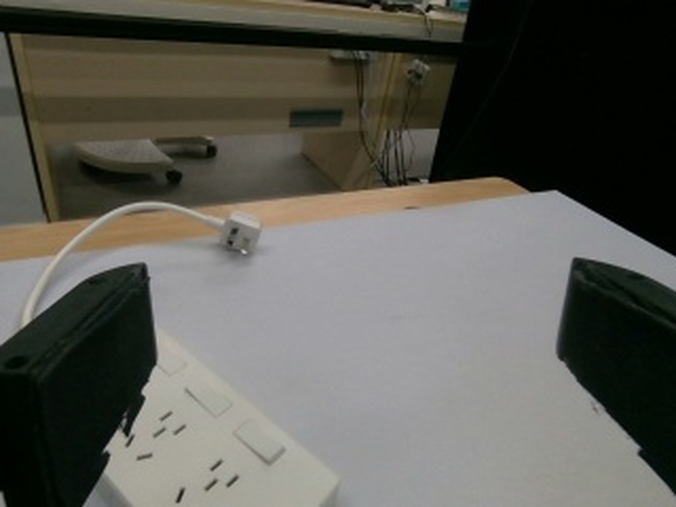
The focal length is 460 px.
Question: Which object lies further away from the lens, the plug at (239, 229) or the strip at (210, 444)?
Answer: plug

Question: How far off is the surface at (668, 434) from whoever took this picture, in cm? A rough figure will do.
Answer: 7

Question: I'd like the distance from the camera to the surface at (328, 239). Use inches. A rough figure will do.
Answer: 20

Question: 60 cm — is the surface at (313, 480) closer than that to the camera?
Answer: yes

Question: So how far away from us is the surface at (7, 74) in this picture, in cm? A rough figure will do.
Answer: 113

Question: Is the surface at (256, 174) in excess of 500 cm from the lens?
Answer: no

